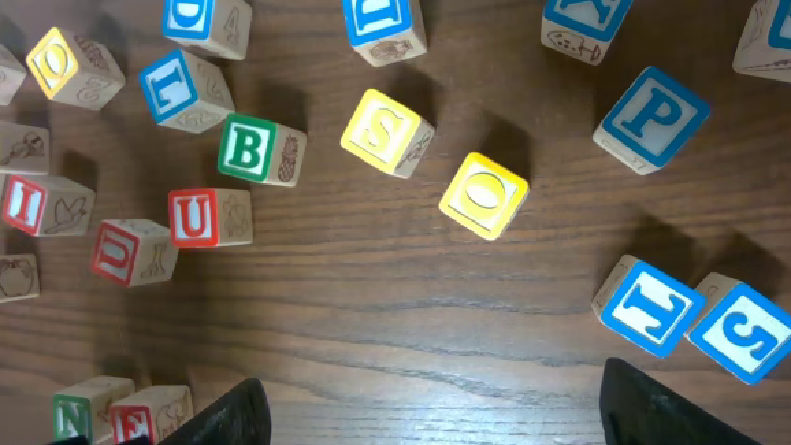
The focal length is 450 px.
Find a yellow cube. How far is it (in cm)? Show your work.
Position in the image: (485, 196)
Edge pixels: (466, 226), (502, 167)
Size in the image = sqrt((502 - 466)^2 + (226 - 167)^2) = 69 px
True size: about 2.9 cm
Depth = focal length * true size / size in the image = 450 * 2.9 / 69 = 18.9 cm
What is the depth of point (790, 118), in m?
0.187
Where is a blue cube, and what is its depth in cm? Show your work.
Position in the image: (746, 333)
Edge pixels: (716, 360), (762, 296)
Size in the image = sqrt((762 - 716)^2 + (360 - 296)^2) = 79 px
True size: about 3.0 cm
Depth = focal length * true size / size in the image = 450 * 3.0 / 79 = 17.1 cm
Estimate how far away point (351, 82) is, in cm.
23.5
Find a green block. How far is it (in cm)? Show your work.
Position in the image: (251, 132)
Edge pixels: (241, 178), (253, 119)
Size in the image = sqrt((253 - 241)^2 + (178 - 119)^2) = 60 px
True size: about 3.0 cm
Depth = focal length * true size / size in the image = 450 * 3.0 / 60 = 22.5 cm
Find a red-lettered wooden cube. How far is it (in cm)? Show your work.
Position in the image: (211, 211)
Edge pixels: (209, 189), (212, 247)
Size in the image = sqrt((212 - 209)^2 + (247 - 189)^2) = 58 px
True size: about 2.9 cm
Depth = focal length * true size / size in the image = 450 * 2.9 / 58 = 22.5 cm
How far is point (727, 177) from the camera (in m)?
0.194
